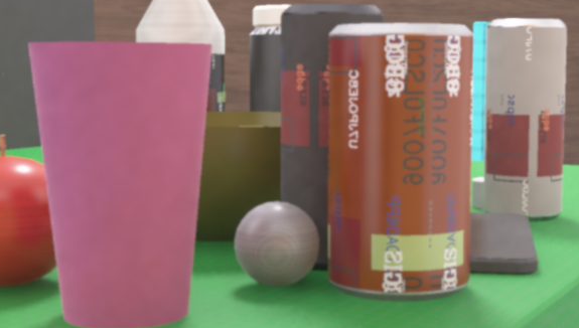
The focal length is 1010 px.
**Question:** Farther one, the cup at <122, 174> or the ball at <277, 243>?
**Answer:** The ball, it's more distant.

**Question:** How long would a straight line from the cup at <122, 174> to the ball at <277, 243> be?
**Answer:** It's about 9 cm.

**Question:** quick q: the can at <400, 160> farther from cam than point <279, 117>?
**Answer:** no

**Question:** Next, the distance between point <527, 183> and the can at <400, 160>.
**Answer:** About 25 cm apart.

